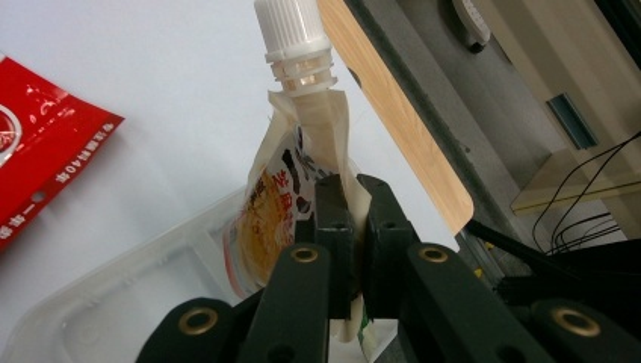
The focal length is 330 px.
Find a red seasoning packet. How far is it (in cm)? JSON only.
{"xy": [56, 129], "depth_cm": 24.3}
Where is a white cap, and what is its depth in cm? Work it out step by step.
Location: (295, 37)
Edges: (262, 32), (319, 19)
Apparent size = sqrt((319 - 262)**2 + (32 - 19)**2) = 58 px
Physical size ~ 1.6 cm
Distance from the camera = focal length * physical size / apparent size = 330 * 1.6 / 58 = 9.1 cm
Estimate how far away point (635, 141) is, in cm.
103.9
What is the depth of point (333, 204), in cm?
9.1
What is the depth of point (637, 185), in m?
1.084
